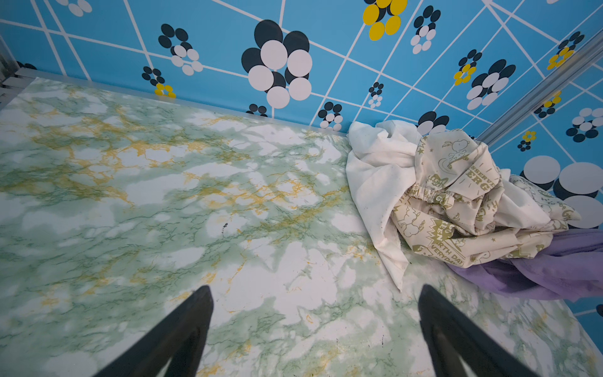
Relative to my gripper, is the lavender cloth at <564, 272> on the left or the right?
right
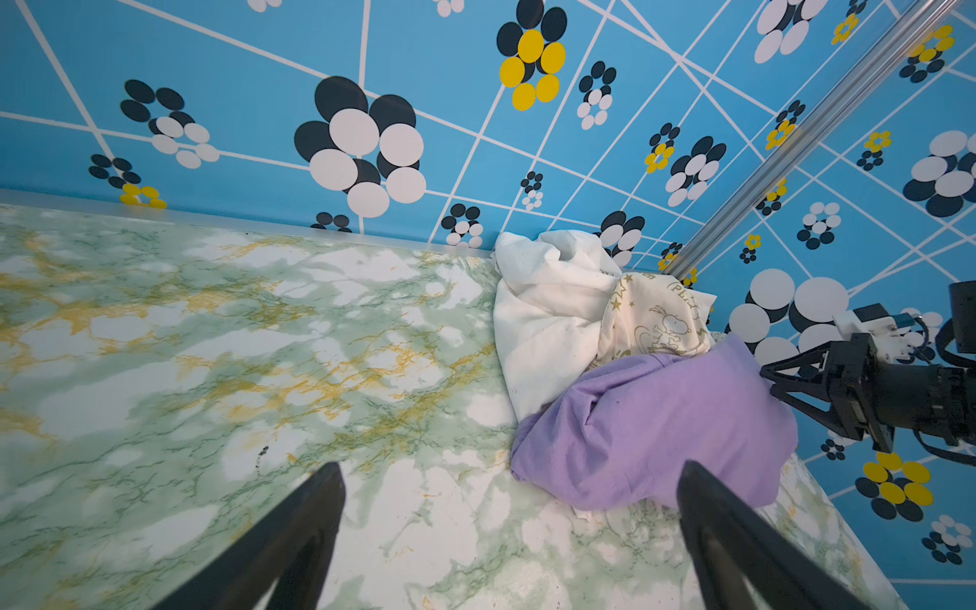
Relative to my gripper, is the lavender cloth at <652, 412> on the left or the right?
right
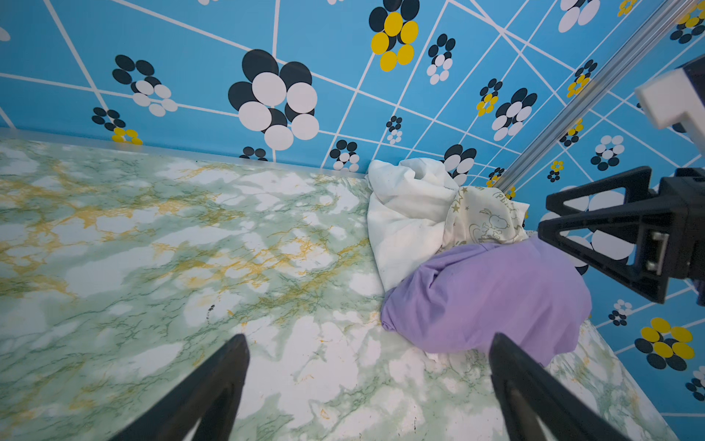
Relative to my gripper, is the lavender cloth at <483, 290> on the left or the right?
right
